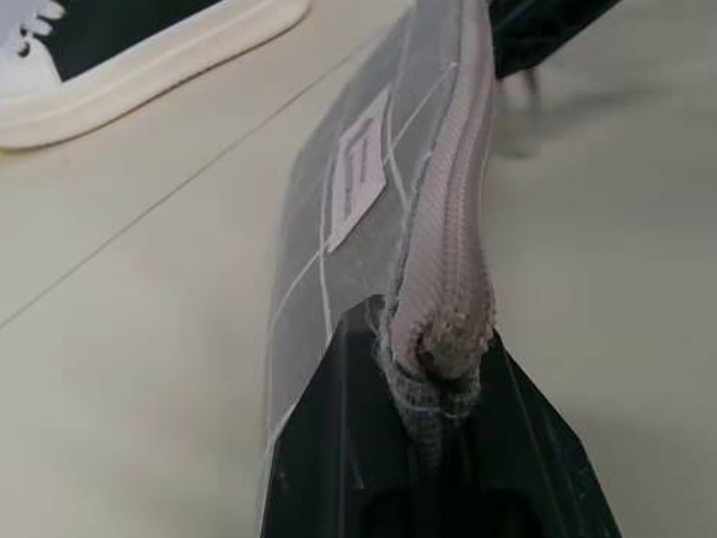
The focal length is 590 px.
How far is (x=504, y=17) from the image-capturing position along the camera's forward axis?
175mm

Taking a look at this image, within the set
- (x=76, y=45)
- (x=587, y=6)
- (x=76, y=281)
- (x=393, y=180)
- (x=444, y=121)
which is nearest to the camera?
(x=444, y=121)

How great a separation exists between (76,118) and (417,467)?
40.6 cm

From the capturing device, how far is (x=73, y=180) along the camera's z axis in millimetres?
358

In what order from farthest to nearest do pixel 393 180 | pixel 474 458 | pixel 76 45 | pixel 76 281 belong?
pixel 76 45 > pixel 76 281 > pixel 393 180 > pixel 474 458

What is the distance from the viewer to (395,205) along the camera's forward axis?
4.64 inches

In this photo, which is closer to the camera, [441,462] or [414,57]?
[441,462]

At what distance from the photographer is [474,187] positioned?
0.079 m

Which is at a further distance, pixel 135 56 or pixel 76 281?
pixel 135 56

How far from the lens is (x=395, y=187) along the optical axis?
0.120 metres

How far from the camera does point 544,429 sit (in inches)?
2.49

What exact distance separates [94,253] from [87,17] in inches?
7.52

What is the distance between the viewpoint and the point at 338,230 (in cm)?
13.9

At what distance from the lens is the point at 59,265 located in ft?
0.949

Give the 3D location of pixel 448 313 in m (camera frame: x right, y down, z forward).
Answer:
(0.010, 0.005, 0.064)

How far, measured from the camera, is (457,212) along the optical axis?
2.90 inches

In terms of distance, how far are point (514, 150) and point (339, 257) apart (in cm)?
12.2

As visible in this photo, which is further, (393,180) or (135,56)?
(135,56)

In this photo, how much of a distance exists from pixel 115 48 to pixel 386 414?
0.399 m

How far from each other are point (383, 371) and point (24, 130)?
418mm

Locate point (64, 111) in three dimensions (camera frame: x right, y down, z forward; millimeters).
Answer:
(-199, -107, 393)

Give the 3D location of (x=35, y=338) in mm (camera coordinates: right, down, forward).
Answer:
(-138, 30, 247)
